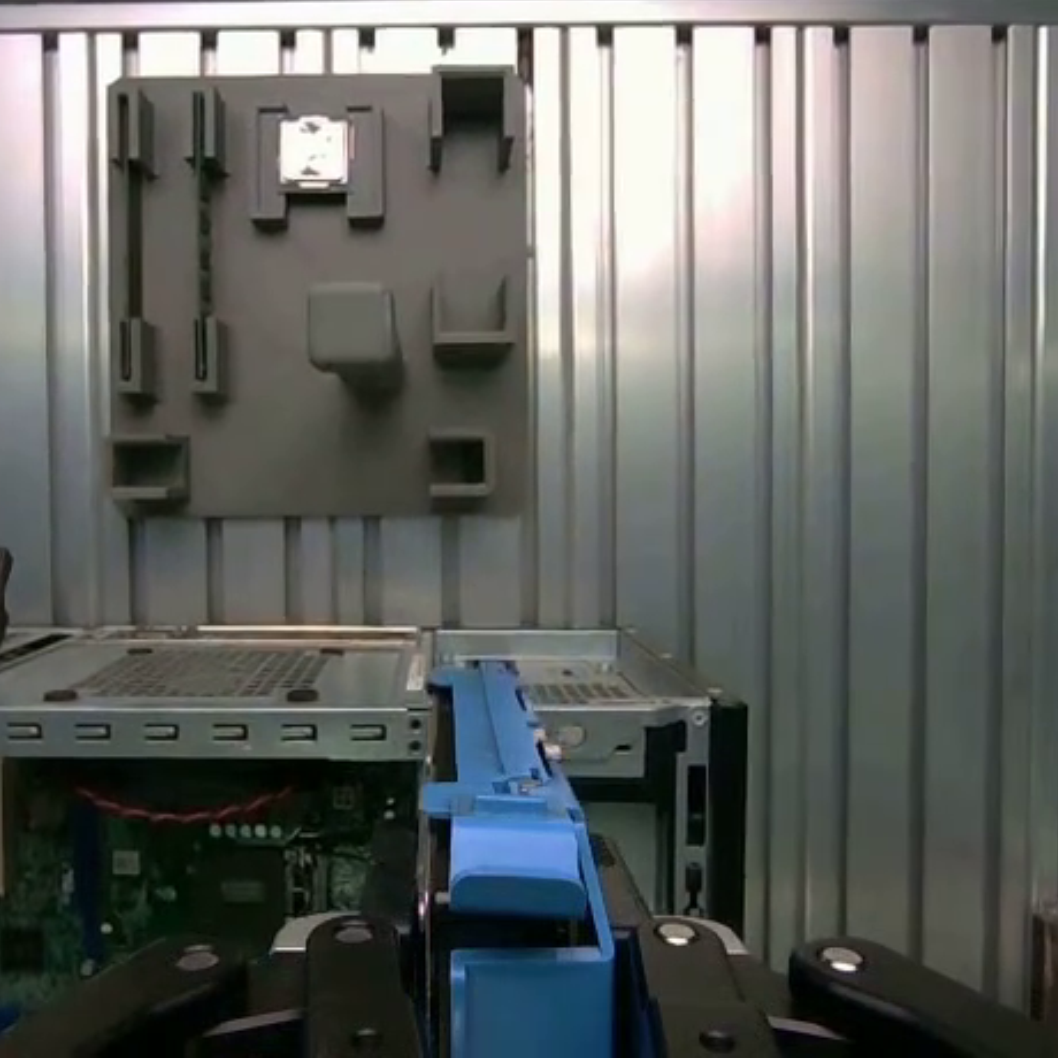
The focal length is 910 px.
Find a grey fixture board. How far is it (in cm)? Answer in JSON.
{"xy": [318, 302], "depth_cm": 31.3}
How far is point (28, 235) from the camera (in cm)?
45.8
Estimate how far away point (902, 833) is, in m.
0.465
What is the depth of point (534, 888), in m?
0.119
